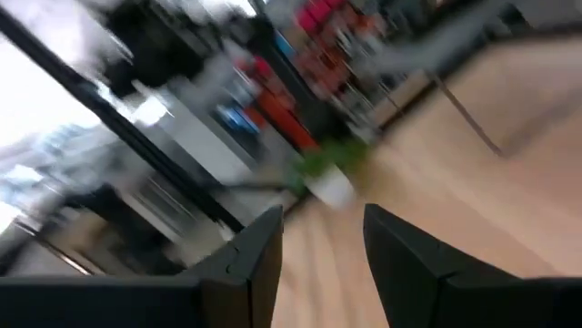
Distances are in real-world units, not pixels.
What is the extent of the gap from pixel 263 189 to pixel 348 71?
1.652 meters

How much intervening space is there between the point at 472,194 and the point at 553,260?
12.1cm

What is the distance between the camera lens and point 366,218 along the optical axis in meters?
0.100

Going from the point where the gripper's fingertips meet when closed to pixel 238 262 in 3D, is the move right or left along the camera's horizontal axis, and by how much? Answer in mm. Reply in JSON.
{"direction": "left", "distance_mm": 22}

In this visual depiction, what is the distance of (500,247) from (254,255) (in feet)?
0.967

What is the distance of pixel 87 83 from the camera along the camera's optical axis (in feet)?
2.028

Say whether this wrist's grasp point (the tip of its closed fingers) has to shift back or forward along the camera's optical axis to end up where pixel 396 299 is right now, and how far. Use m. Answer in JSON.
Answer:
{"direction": "back", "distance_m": 0.030}

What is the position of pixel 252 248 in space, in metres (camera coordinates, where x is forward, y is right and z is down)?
(0.070, -0.010, 0.020)

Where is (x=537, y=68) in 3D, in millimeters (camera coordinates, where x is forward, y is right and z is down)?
(433, 362, -143)

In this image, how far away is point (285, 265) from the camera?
22.37 inches

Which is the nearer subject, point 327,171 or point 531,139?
point 531,139

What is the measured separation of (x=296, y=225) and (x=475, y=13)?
0.501m

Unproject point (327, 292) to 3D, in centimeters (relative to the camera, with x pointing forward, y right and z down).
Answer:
(41.3, 5.0, 17.8)

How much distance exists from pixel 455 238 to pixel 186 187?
568 millimetres

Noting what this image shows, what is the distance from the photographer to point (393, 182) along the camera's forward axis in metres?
0.499

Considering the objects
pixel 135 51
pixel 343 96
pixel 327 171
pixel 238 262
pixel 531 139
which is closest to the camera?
pixel 238 262

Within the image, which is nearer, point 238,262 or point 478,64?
point 238,262

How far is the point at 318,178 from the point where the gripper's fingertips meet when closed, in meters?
0.463

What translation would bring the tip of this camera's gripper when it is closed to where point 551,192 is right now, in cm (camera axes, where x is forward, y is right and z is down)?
(16.6, 23.3, 0.6)

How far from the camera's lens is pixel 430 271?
62mm

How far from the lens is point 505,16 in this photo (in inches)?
23.96

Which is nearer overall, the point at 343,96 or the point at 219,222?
the point at 219,222

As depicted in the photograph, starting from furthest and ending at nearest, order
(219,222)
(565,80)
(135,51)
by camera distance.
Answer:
(219,222), (565,80), (135,51)

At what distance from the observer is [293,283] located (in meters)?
0.500

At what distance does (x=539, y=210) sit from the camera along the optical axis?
27.1 cm

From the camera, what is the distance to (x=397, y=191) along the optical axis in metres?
0.468

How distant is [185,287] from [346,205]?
0.547 metres
